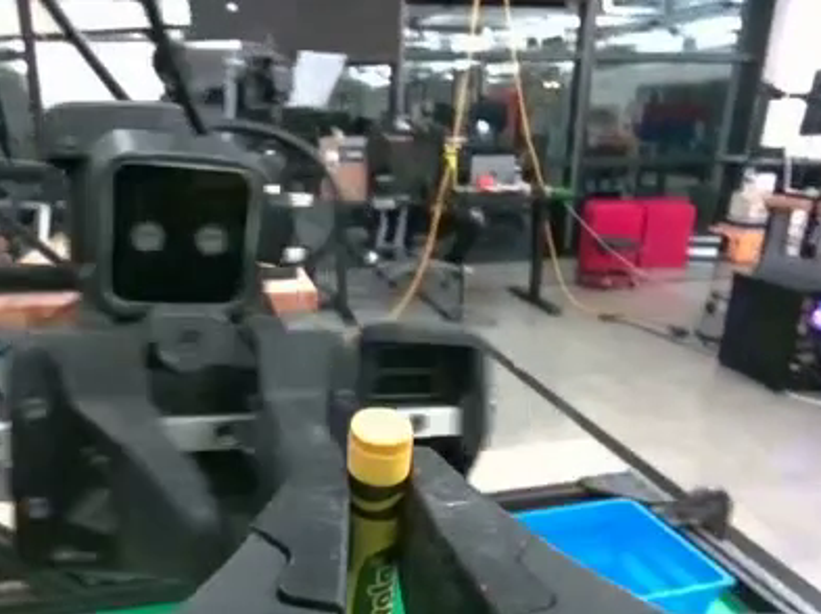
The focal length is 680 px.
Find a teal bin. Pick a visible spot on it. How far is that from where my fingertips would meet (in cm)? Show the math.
Where the fingertips would meet: at (389, 487), depth ≈ 10.9 cm
Teal bin: at (606, 533), depth ≈ 54.1 cm
Forward = object depth - fingertip depth = 54.1 - 10.9 = 43.2 cm
Right of the fingertips ≈ 21.6 cm
Down from the fingertips ≈ 11.1 cm
Distance = √(forward² + right² + down²) = √(43.2² + 21.6² + 11.1²) = 49.6 cm
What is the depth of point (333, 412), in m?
0.178
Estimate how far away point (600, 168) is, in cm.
479.4
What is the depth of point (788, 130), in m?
3.664
